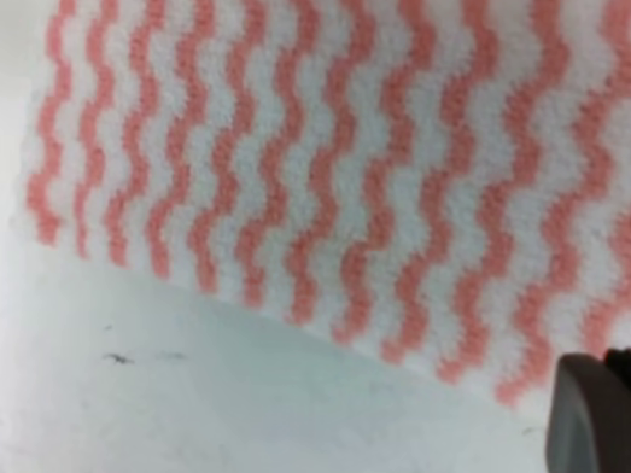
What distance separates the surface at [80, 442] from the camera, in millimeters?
around 226 mm
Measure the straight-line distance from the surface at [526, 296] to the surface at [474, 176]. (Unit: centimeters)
around 3.0 cm
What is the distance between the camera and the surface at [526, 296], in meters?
around 0.171 m
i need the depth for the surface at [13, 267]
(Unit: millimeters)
around 226 mm
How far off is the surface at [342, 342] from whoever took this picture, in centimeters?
around 19.0 cm
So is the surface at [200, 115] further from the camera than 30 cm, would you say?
no
